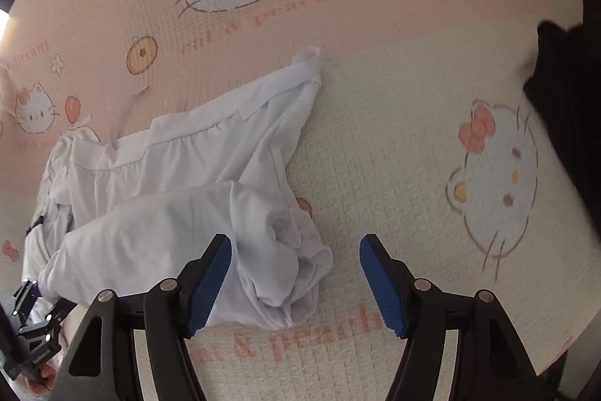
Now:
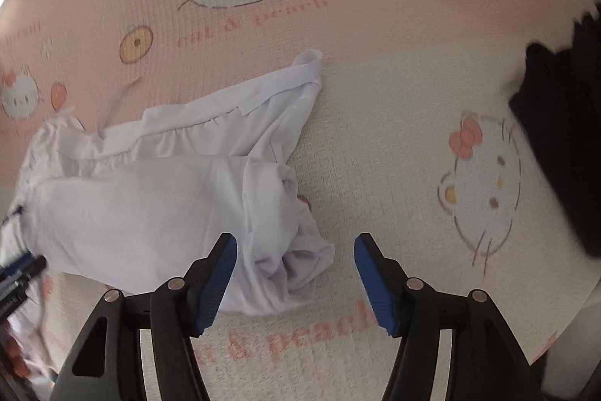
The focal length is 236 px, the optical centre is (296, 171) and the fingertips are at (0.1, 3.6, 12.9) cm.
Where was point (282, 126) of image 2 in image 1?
[280, 128]
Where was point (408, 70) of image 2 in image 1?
[413, 60]
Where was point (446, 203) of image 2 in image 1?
[455, 202]
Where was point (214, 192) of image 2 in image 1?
[215, 199]
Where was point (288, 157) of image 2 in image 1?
[288, 160]
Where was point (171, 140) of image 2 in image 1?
[177, 148]
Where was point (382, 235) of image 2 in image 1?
[386, 237]
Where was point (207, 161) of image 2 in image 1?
[209, 168]
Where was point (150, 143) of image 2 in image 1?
[158, 152]
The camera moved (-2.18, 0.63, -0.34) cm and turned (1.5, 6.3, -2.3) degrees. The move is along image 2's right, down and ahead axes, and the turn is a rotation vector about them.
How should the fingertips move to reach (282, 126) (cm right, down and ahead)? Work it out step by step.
Match in image 1: (280, 128)
Lens distortion: small
Without the rotation = (280, 128) rotated by (-1.5, -6.3, 2.3) degrees = (255, 133)
Disparity in x = 255 - 282 = -27 px
Pixels from centre = 255 - 296 = -41 px
Depth = (focal length * move right - pixels from centre * move ahead) / disparity = (236 * (-2.18) - (-41) * (-0.34)) / (-27) = (-514.48 - 13.94) / (-27) = -528.42 / (-27) = 19.6 cm
Right of the camera = (x - centre x) * depth / focal length = (282 - 296) * 19.6 / 236 = -1.2 cm
Down from the camera = (y - centre y) * depth / focal length = (126 - 171) * 19.6 / 236 = -3.7 cm
From the fingertips = (right, down, depth) - fingertips = (-1.2, -3.7, 19.6) - (0.1, 3.6, 12.9) = (-1.3, -7.3, 6.7) cm
Is that point where the fingertips would close? no
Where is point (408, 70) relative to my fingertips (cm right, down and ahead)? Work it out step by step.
Match in image 1: (413, 60)
Lens distortion: too large to triangulate
Estimated depth: about 23.2 cm
Right of the camera: about 12.9 cm
Down from the camera: about -11.6 cm
From the fingertips = (right, down, depth) - fingertips = (12.9, -11.6, 23.2) - (0.1, 3.6, 12.9) = (12.8, -15.2, 10.3) cm
Is that point where the fingertips would close? no
